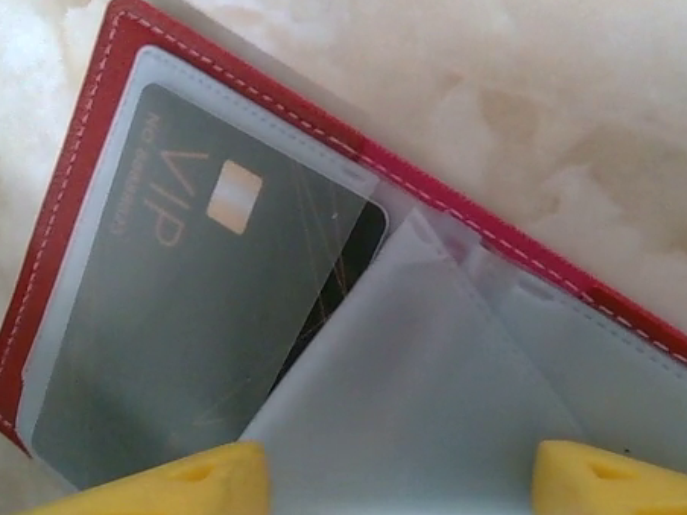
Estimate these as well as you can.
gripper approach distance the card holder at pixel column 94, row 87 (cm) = 5
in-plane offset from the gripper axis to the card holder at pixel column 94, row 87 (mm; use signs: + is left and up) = [61, 49]
